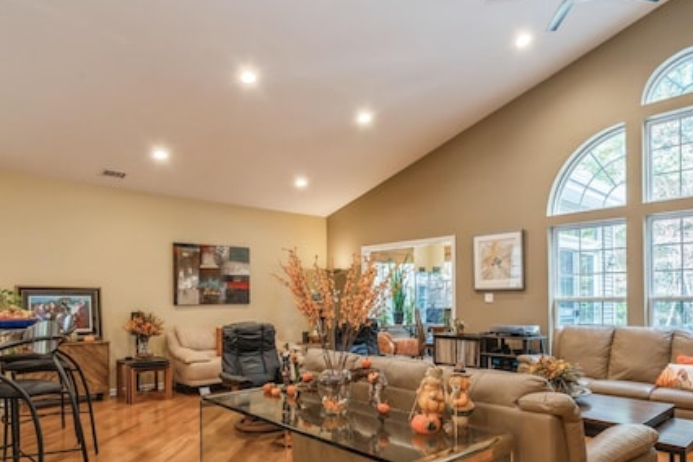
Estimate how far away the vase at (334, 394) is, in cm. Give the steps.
Edge pixels: (334, 368), (334, 414)
True size ≈ 24.4 cm
Size in the image = 414 − 368 = 46 px
Focal length ≈ 480 px
Depth = focal length × true size / size in the image = 480 × 24.4 / 46 = 254.6 cm
